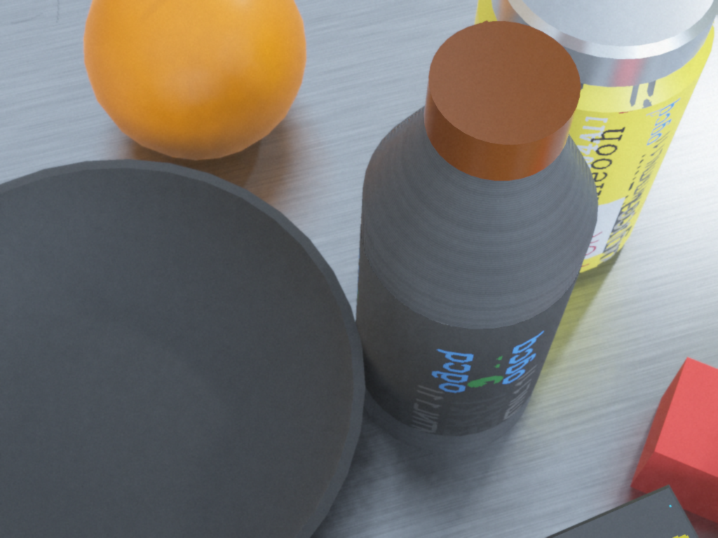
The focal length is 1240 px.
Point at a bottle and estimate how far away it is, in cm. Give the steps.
Pixel: (472, 239)
Opposite edges: (362, 195), (577, 277)
Span in pixels = √((577 - 362)² + (277 - 195)²) = 230 px
Real span ≈ 5.2 cm
Distance = focal length · real span / span in pixels = 1240 · 5.2 / 230 = 28.0 cm
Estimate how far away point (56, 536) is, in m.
0.338
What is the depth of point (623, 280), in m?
0.384
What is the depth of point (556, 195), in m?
0.260
